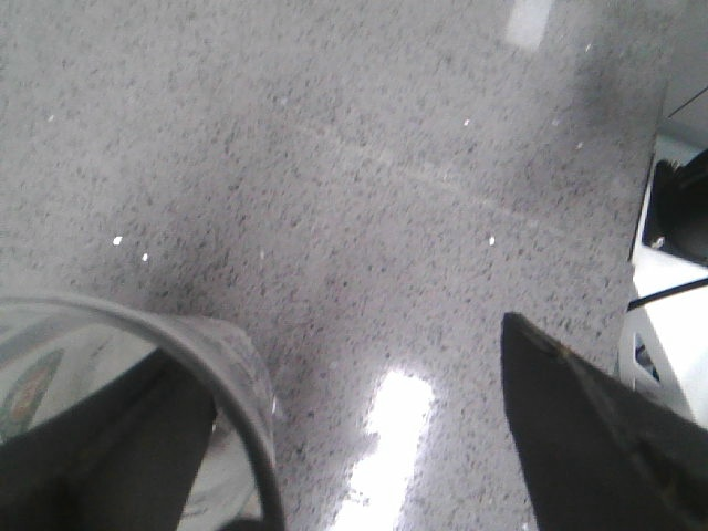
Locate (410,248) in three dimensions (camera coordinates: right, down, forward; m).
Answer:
(0.032, 0.004, 0.307)

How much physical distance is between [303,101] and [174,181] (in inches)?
3.50

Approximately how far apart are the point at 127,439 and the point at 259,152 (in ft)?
0.826

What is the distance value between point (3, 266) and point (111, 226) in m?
0.056

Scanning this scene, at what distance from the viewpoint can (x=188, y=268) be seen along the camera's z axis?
0.293 metres

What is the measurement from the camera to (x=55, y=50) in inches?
12.49

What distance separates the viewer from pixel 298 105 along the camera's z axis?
0.323 metres

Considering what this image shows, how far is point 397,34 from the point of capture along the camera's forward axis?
13.44 inches

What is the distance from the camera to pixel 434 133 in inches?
12.87

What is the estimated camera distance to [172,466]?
92mm

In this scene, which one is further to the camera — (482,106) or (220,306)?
(482,106)

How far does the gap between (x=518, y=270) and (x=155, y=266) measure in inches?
7.92

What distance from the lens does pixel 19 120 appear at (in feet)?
1.001

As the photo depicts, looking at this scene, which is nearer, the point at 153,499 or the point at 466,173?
the point at 153,499

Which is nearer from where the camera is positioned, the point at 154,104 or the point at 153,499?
the point at 153,499

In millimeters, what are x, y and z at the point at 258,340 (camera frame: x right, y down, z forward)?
(-51, 53, 287)

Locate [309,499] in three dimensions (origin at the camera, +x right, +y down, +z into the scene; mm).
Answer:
(-23, 128, 270)

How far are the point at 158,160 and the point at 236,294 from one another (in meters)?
0.088

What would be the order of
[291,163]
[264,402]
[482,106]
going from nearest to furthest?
[264,402] → [291,163] → [482,106]

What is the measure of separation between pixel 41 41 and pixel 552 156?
1.015 feet

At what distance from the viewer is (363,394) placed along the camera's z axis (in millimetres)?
285

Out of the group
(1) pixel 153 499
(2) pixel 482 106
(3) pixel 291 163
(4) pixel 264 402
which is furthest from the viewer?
(2) pixel 482 106

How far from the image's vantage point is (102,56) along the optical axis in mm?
319
